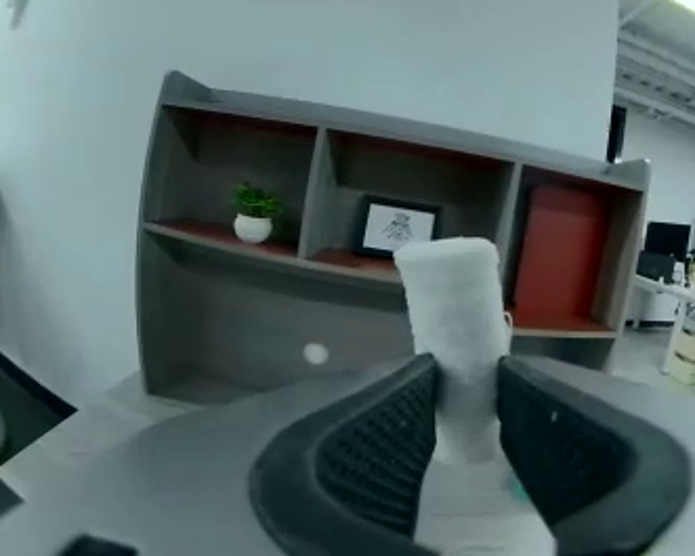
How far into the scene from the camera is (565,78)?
18.15 inches

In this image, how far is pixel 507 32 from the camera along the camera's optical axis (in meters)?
0.465

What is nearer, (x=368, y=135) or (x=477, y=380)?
(x=477, y=380)

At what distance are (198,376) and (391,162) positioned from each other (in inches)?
25.27

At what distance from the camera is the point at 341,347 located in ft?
2.295

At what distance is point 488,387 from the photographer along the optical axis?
4.13 inches

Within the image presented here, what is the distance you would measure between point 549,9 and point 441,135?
0.408 metres

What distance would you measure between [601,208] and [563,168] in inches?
6.90

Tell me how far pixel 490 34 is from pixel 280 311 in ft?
2.387

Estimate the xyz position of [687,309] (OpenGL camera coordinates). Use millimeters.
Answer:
(2721, -460, -1689)

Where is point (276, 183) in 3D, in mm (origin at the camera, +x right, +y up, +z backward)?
(-147, 180, -636)

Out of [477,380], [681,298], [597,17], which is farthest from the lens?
[681,298]

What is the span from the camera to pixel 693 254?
1.979 m

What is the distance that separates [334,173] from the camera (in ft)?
1.885

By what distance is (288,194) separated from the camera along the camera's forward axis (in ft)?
2.092

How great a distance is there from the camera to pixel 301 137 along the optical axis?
0.590 m

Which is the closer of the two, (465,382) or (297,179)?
(465,382)

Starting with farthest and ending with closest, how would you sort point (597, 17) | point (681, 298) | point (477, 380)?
point (681, 298) > point (597, 17) > point (477, 380)

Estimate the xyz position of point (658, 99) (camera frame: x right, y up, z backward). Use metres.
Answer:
(3.284, 1.873, -1.950)

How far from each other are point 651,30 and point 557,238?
2671 millimetres

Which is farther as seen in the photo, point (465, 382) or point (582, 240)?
point (582, 240)

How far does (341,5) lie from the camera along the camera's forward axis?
0.529 metres

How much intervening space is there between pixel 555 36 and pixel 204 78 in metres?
0.779
